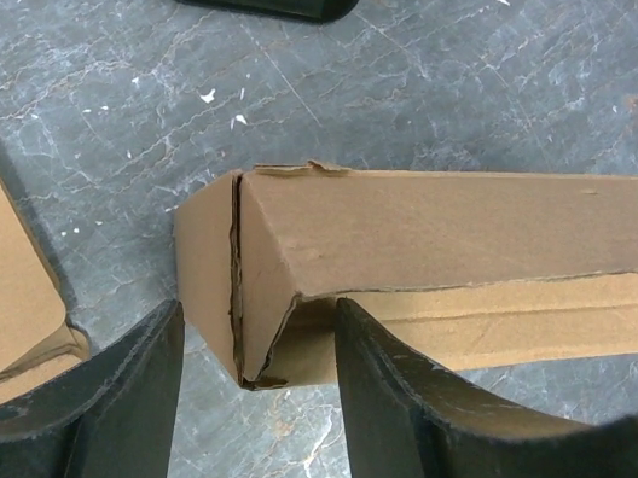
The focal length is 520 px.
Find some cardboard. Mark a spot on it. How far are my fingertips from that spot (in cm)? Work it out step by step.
Where the fingertips would meet: pixel (257, 312), depth ≈ 14.9 cm
Cardboard: pixel (514, 268), depth ≈ 14.2 cm
Ahead = object depth - fingertip depth = 14.2 - 14.9 = -0.7 cm
Right of the fingertips ≈ 7.0 cm
Down from the fingertips ≈ -1.3 cm
Straight-line distance = √(ahead² + right² + down²) = √((-0.7)² + 7.0² + (-1.3)²) = 7.2 cm
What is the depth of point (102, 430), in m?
0.074
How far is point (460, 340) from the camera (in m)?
0.157
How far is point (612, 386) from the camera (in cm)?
39.0
